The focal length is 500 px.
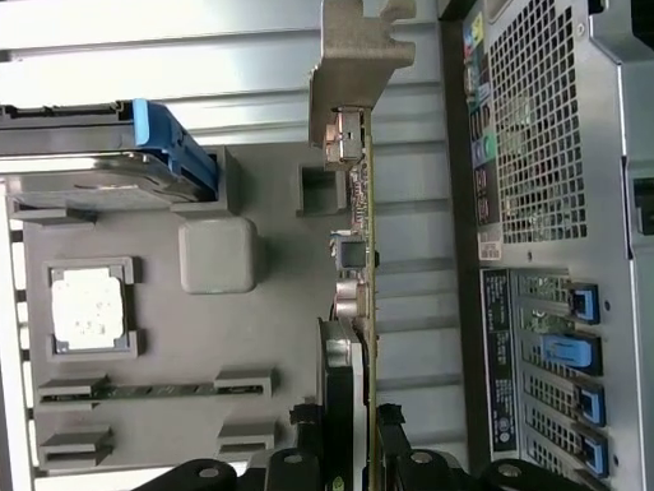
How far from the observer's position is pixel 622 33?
0.19 metres

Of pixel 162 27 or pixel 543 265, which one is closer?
pixel 543 265

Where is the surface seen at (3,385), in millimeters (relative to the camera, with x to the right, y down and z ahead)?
(-220, 95, 331)

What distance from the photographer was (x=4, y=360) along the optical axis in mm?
331

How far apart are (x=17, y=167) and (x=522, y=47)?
0.757 ft

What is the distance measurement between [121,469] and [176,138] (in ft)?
0.82

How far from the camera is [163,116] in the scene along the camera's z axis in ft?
0.60

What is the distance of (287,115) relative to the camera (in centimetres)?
34.2

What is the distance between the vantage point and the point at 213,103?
1.117 ft

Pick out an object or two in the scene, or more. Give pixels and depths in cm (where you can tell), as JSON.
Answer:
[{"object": "blue-framed hard drive", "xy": [70, 162], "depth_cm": 18.5}, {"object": "gpu", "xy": [349, 339], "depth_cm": 14.7}, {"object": "memory stick", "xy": [153, 389], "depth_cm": 31.8}, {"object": "silver bracket", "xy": [357, 51]}, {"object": "processor chip", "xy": [91, 307], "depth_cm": 31.2}, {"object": "grey tray", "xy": [158, 339], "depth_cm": 32.9}]

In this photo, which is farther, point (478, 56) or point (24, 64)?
point (24, 64)

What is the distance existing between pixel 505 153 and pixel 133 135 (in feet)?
0.63

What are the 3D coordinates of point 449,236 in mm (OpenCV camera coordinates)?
(83, -6, 342)

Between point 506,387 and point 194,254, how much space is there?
9.08 inches

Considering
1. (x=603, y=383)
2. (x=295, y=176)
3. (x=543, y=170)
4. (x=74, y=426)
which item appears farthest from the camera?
(x=74, y=426)

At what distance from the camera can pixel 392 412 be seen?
0.14 meters

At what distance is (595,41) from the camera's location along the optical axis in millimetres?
188

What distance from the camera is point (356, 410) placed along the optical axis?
14.1 centimetres
